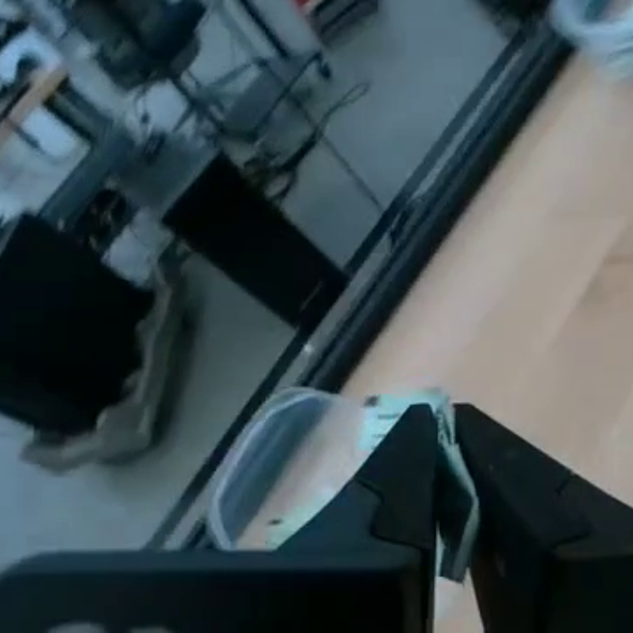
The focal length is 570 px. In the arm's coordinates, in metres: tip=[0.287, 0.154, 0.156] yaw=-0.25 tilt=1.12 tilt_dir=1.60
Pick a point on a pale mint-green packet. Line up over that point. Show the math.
Pale mint-green packet: at (452, 510)
Spot straight below the gripper: (621, 612)
Gap right in the picture ~ 0.005 m (measured parallel to the ground, though from here the point appears left of the landing spot)
Gap up in the picture ~ -0.021 m (measured parallel to the ground, though from here the point appears above the landing spot)
Picture right, in the arm's axes = (cos(yaw), sin(yaw)) = (cos(-0.25), sin(-0.25)) = (0.969, -0.247)
Picture up, in the arm's axes = (-sin(yaw), cos(yaw)) = (0.247, 0.969)
Move = gap right * picture right + gap up * picture up = 0.005 * (0.969, -0.247) + (-0.021) * (0.247, 0.969) = (0.000, -0.022) m
Goal = tip + move = (0.287, 0.154) + (0.000, -0.022) = (0.287, 0.132) m
Distance to move = sqrt(0.000**2 + (-0.022)**2) = 0.022 m
Lined up to begin with (within 0.02 m)? 0.022 >= 0.02, so no
